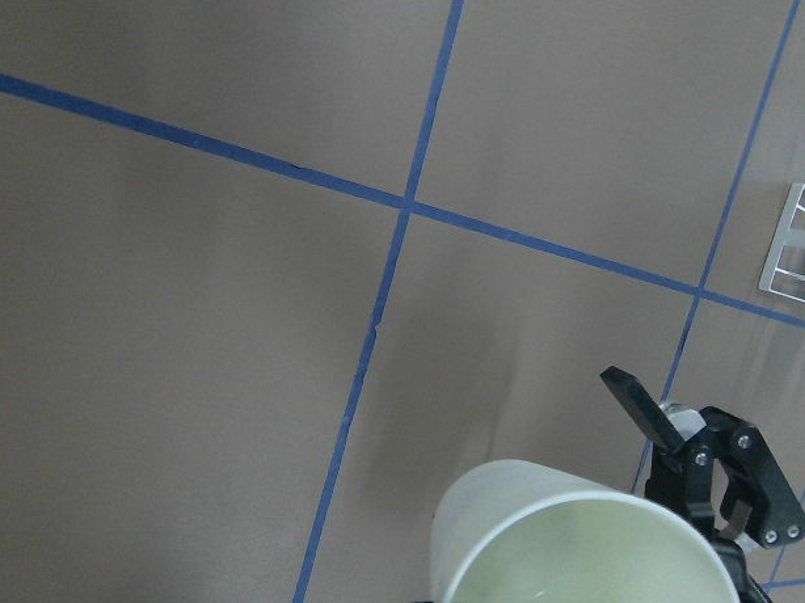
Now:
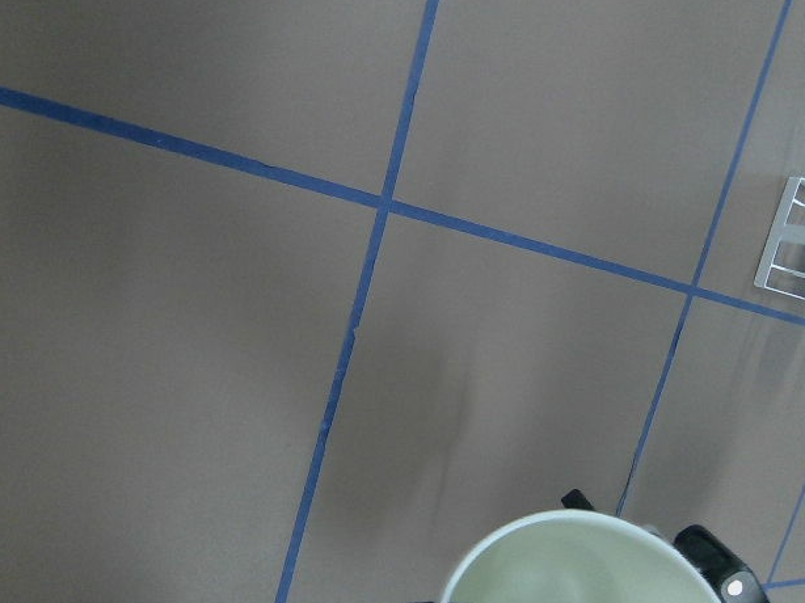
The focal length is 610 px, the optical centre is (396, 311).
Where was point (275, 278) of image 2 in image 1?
[302, 275]
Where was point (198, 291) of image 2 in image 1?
[229, 287]
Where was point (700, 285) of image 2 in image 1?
[707, 287]
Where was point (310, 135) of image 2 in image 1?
[337, 138]
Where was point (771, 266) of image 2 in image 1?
[775, 270]
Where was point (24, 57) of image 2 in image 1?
[72, 60]
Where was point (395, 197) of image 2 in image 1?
[417, 198]
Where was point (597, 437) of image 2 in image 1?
[606, 434]
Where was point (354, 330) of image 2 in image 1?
[376, 327]
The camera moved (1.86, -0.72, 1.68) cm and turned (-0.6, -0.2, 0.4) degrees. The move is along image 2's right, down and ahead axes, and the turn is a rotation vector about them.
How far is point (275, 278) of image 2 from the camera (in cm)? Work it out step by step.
Match in image 1: (302, 275)
Lens distortion: small
With the camera's turn undone = (302, 275) rotated by (0.6, 0.2, -0.4) degrees = (304, 269)
Parallax in x = 304 - 275 = 29 px
Pixels from centre = 304 - 396 = -92 px
Depth = (focal length * move right - pixels from centre * move ahead) / parallax = (610 * 1.86 - (-92) * 1.68) / 29 = (1134.6 - (-154.56)) / 29 = 1289.16 / 29 = 44.5 cm
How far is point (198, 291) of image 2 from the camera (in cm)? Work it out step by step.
Match in image 1: (229, 287)
Lens distortion: small
With the camera's turn undone = (229, 287) rotated by (0.6, 0.2, -0.4) degrees = (231, 282)
Parallax in x = 231 - 198 = 33 px
Pixels from centre = 231 - 396 = -165 px
Depth = (focal length * move right - pixels from centre * move ahead) / parallax = (610 * 1.86 - (-165) * 1.68) / 33 = (1134.6 - (-277.2)) / 33 = 1411.8 / 33 = 42.8 cm
